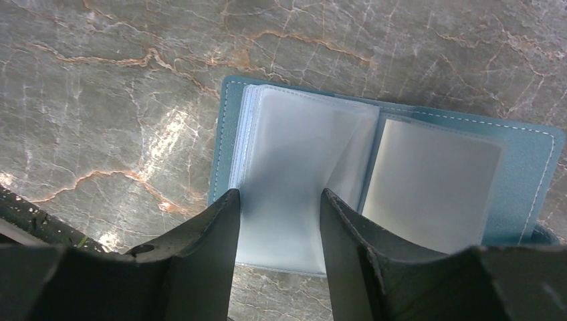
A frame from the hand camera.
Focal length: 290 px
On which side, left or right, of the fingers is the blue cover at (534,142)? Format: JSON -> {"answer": "right"}
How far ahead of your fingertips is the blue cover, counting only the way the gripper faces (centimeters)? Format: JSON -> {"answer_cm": 0.5}
